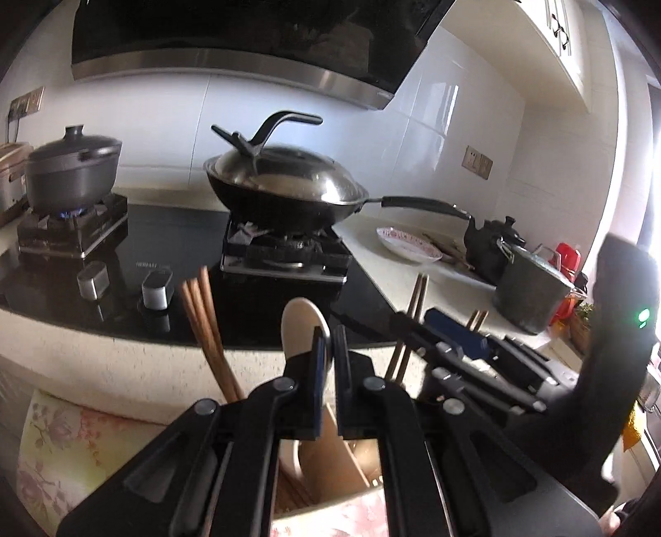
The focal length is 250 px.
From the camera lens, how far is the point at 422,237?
820mm

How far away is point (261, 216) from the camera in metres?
0.36

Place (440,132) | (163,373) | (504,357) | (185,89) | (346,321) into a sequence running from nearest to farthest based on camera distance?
(504,357) < (163,373) < (346,321) < (185,89) < (440,132)

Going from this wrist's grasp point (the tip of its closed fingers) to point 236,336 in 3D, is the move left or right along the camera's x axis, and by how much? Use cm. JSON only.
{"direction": "left", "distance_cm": 10.4}

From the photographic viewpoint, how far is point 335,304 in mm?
374

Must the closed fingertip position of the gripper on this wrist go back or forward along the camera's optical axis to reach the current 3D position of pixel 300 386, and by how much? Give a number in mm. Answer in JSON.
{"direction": "back", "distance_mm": 48}

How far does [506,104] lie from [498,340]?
3.742 ft

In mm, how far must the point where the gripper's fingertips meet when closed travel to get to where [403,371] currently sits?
106

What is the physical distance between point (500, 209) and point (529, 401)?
1164mm

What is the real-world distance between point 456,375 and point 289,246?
33.3 cm

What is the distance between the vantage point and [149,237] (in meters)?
0.39

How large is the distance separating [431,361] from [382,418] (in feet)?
0.20

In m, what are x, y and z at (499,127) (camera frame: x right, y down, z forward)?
(0.712, -0.606, 0.758)

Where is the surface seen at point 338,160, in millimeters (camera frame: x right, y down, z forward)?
(26, -327, 693)

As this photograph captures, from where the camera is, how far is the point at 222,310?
0.29m

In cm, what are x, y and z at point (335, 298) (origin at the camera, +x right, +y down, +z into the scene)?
(1.0, 4.0, 38.7)

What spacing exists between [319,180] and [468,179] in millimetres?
777

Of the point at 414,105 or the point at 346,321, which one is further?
the point at 414,105

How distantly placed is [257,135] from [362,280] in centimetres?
30.7

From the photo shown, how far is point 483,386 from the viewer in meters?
0.09

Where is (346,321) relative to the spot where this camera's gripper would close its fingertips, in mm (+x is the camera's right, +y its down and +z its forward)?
(24, 32, 215)

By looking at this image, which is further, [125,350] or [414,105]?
[414,105]

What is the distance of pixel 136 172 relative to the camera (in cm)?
52.1

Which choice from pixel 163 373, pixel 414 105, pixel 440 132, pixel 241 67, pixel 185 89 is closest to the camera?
pixel 163 373

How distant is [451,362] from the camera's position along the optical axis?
0.11 m

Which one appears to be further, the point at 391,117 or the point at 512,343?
the point at 391,117

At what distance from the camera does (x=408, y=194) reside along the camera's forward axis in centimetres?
81.7
